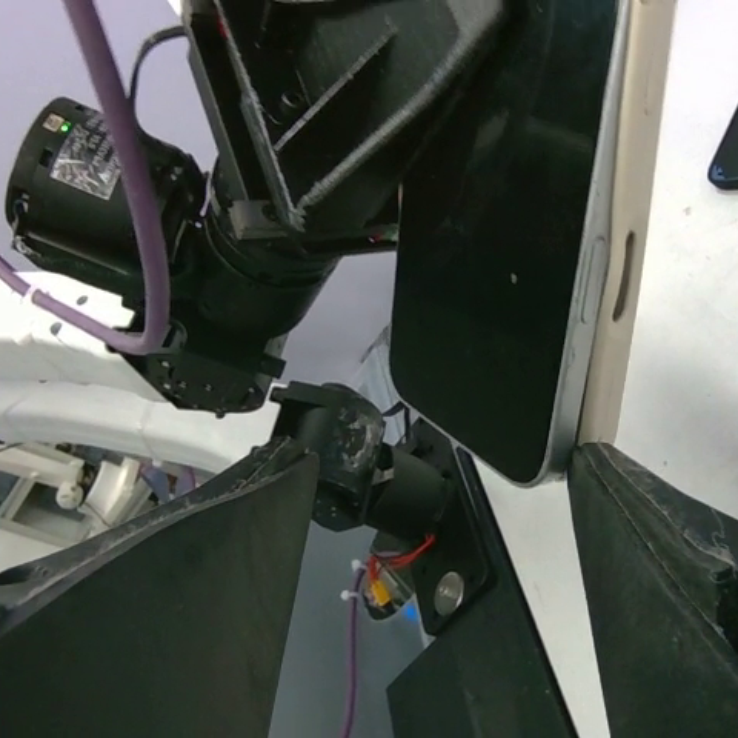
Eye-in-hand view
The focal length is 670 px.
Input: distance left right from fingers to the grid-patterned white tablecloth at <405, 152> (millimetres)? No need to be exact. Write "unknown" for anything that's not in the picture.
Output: unknown
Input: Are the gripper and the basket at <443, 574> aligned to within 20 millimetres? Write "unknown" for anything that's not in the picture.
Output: unknown
